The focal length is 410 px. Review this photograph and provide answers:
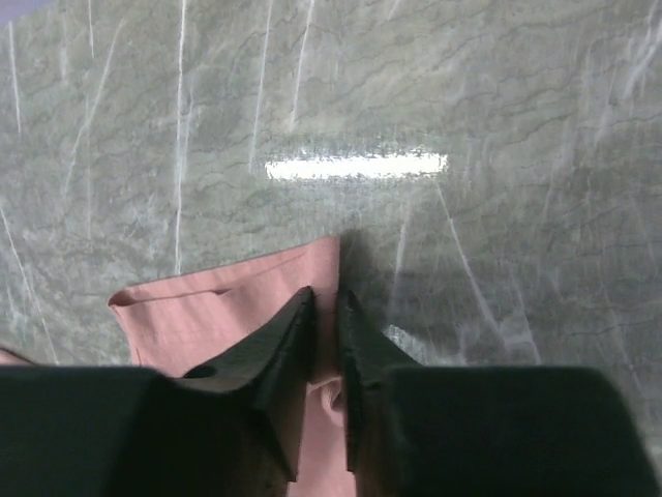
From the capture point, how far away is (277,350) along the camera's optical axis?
0.295 feet

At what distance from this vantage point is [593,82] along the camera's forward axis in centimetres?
10.2

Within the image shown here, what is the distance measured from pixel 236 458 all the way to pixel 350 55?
0.394 ft

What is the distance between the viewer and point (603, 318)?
4.45 inches

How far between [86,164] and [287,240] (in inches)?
5.53

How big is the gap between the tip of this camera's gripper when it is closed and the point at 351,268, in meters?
0.014

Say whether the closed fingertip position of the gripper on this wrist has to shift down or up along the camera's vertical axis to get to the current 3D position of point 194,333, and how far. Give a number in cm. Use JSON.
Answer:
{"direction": "down", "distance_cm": 2.5}

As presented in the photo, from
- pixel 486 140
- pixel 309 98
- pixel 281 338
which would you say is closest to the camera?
pixel 281 338

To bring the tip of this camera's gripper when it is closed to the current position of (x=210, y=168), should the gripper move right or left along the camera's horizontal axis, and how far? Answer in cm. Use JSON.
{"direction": "left", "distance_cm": 5.0}

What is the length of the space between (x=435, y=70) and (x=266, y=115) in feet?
0.218

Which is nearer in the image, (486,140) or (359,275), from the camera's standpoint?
(486,140)

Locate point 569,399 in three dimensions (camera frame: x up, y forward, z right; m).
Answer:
(-0.012, 0.032, 0.018)

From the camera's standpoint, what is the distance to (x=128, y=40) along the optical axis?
18.4cm

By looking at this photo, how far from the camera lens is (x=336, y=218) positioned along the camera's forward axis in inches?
5.90

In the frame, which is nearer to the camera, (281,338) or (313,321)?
(281,338)

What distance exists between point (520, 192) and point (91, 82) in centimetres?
21.0

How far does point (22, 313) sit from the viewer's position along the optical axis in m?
0.319

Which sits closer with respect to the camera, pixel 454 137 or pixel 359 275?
pixel 454 137

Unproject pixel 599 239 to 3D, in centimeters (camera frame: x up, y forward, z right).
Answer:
(0.2, 10.9, 7.1)

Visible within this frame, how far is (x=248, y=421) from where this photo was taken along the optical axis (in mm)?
61

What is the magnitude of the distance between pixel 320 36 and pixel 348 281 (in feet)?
0.282

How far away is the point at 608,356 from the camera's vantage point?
11.5 cm

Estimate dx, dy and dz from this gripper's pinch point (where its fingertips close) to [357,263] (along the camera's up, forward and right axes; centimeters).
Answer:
(1.2, 0.0, 1.2)

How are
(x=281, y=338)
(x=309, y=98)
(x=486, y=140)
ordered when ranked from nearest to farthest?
(x=281, y=338)
(x=486, y=140)
(x=309, y=98)

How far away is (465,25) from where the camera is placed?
11.3 centimetres

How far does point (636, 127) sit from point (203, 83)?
15.1 cm

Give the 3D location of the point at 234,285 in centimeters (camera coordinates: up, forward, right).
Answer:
(-1.7, 18.1, -4.7)
